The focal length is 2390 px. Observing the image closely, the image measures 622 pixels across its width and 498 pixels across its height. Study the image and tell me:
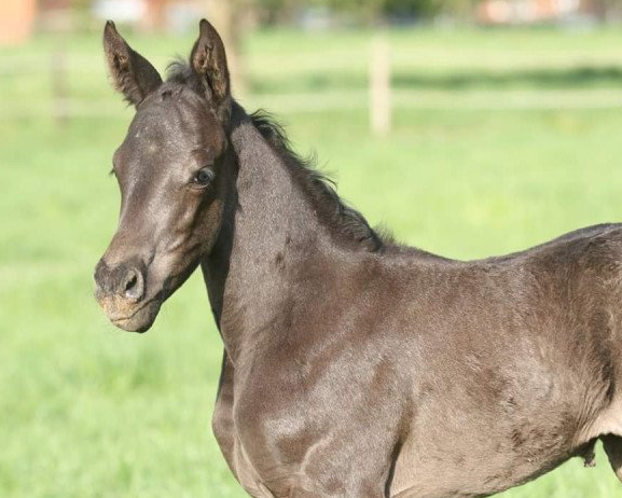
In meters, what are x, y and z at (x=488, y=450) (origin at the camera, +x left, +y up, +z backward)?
(-0.58, -0.65, -7.76)

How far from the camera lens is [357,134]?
161 feet

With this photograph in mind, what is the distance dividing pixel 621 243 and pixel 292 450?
4.34ft

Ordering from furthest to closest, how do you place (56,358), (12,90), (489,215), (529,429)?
(12,90)
(489,215)
(56,358)
(529,429)

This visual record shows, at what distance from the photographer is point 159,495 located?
40.3 feet

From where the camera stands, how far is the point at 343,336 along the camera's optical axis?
26.2ft

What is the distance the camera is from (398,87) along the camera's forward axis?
2491 inches

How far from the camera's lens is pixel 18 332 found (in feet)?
72.6

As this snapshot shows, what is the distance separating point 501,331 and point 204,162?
3.69 ft

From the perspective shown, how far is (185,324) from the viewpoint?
22.3 metres

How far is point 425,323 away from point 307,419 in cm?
59

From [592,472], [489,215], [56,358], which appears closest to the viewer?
[592,472]

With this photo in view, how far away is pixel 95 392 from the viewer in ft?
60.1

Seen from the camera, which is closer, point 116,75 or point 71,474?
point 116,75

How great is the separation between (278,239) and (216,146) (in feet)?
1.91

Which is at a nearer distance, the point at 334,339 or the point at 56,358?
the point at 334,339

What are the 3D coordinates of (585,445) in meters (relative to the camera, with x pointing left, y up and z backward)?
(-0.92, -0.66, -8.01)

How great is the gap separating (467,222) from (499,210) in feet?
2.53

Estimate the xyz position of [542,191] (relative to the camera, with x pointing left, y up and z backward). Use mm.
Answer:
(-3189, 794, -32930)

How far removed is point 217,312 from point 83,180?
30.8 m

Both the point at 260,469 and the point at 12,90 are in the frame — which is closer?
the point at 260,469

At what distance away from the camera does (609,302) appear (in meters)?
7.76

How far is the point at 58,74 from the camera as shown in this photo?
51.4 m
